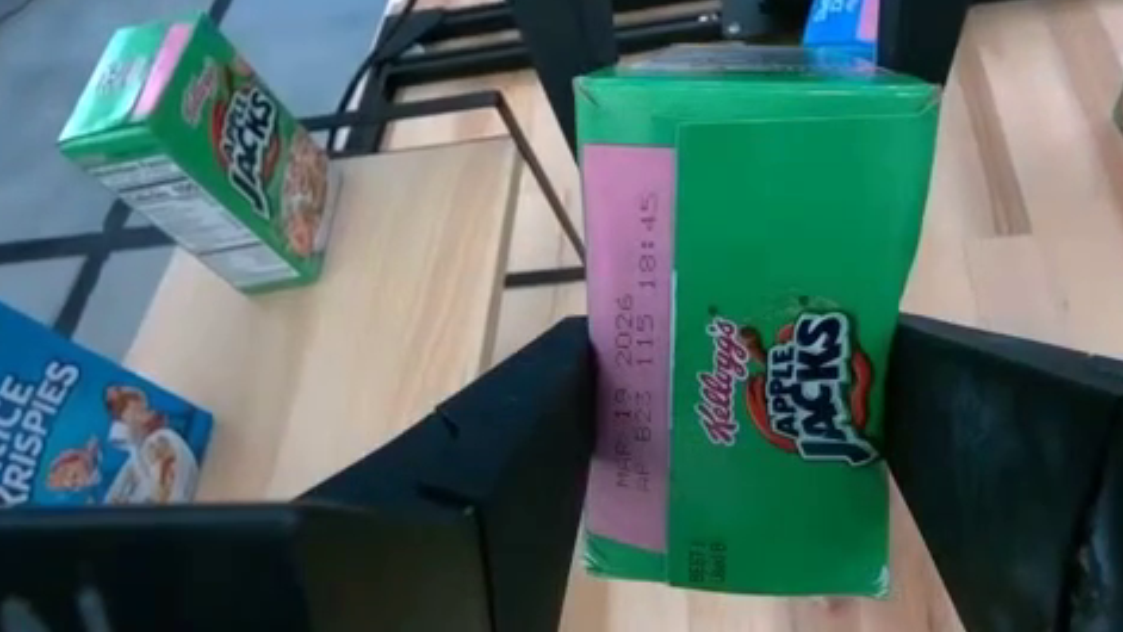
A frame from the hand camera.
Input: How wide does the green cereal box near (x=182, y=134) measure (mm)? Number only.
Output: 80
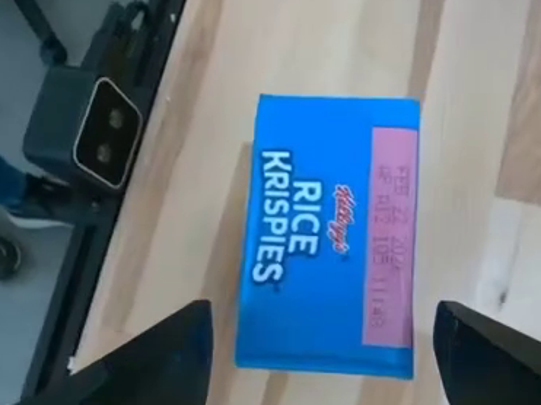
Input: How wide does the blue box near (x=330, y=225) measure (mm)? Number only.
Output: 42
